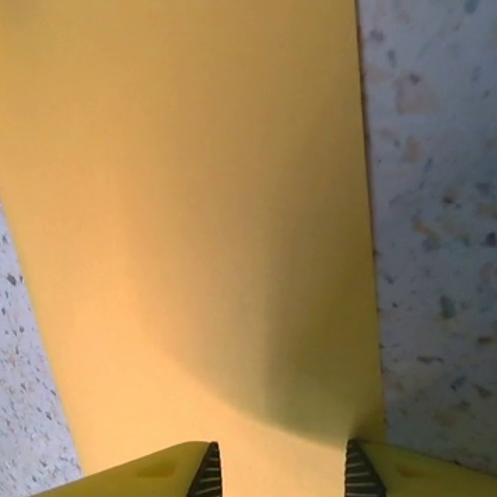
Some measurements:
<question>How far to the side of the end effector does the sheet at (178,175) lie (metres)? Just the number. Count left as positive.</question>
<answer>0.018</answer>
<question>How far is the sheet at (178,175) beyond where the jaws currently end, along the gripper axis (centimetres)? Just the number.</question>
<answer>2.1</answer>
